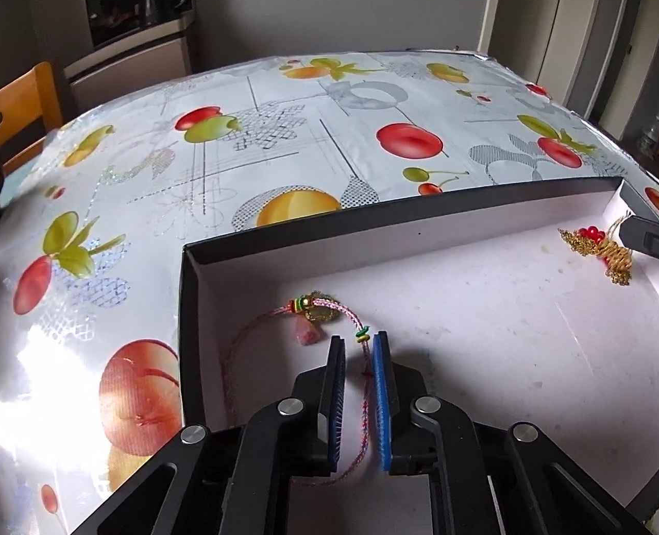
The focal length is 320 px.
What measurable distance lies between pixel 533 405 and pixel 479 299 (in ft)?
0.197

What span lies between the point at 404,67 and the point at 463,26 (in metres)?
1.208

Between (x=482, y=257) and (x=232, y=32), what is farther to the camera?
(x=232, y=32)

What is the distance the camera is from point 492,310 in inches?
5.56

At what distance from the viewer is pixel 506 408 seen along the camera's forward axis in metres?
0.112

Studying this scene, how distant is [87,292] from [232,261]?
119 mm

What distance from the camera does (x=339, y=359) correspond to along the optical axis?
105 millimetres

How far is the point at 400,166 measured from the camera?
0.720 feet

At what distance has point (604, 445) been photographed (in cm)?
9.1

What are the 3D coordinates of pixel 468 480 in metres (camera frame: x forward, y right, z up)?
(0.046, 0.025, -0.041)

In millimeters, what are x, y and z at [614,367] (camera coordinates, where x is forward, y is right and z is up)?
(113, 152, -55)

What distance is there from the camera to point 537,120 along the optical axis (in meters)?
0.287

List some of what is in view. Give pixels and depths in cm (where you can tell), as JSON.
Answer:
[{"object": "cord bracelet", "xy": [319, 311]}, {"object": "box", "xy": [412, 208], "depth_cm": 14.0}]

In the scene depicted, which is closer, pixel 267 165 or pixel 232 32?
pixel 267 165

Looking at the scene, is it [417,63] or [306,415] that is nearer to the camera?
[306,415]

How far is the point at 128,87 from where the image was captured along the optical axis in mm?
669

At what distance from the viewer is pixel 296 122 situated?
0.264 metres

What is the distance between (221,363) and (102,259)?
0.126m
